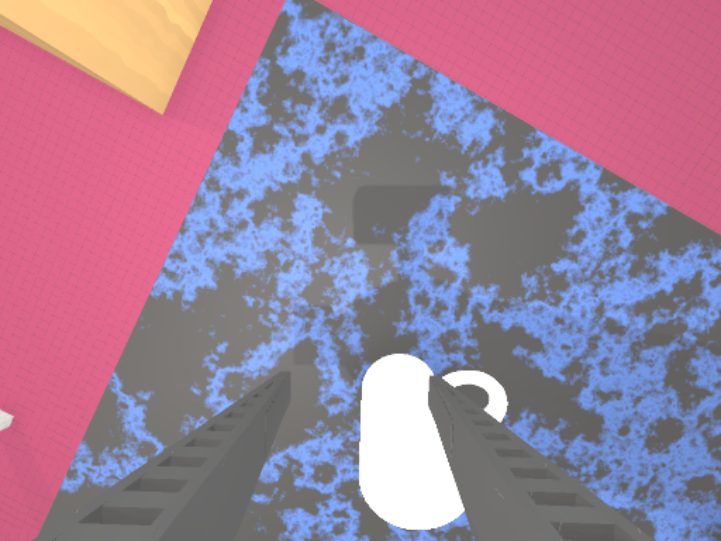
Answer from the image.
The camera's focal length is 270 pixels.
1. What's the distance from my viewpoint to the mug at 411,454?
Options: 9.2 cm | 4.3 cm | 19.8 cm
19.8 cm
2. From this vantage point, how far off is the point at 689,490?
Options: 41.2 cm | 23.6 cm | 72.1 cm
23.6 cm
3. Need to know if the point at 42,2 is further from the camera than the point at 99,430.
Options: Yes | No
Yes
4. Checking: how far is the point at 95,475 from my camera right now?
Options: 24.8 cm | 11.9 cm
24.8 cm
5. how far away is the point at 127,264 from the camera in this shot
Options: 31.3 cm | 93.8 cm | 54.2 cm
93.8 cm
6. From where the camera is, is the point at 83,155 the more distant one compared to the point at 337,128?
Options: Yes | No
Yes
